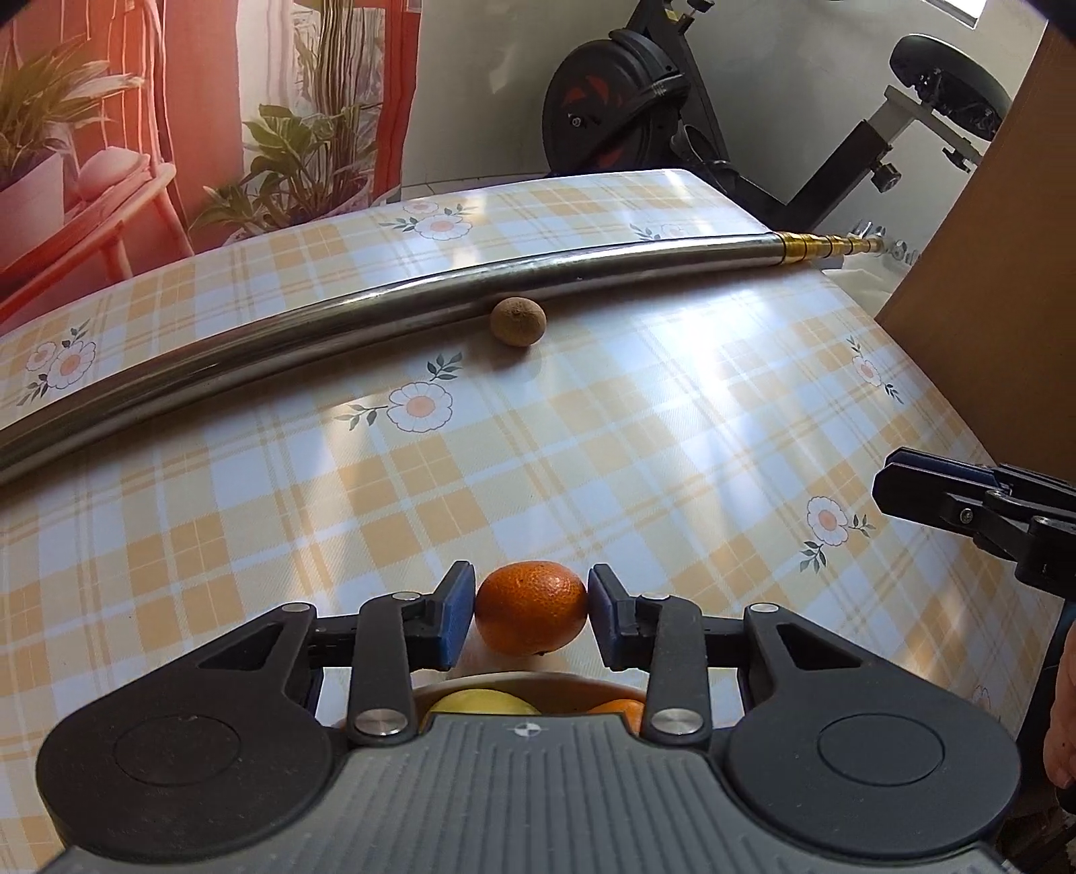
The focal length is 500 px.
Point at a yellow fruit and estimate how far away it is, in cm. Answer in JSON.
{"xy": [485, 703], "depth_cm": 12.4}
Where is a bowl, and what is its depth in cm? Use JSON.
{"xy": [606, 686], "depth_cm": 14.3}
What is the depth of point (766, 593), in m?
0.203
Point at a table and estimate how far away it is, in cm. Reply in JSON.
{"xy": [606, 438], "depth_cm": 23.6}
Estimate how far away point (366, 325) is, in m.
0.224
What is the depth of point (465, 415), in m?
0.229
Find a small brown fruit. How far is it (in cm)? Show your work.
Pixel: (516, 322)
Edge pixels: (495, 306), (540, 338)
Size in the image = sqrt((540 - 495)^2 + (338 - 306)^2) = 55 px
True size: about 2.8 cm
Depth = focal length * true size / size in the image = 500 * 2.8 / 55 = 25.5 cm
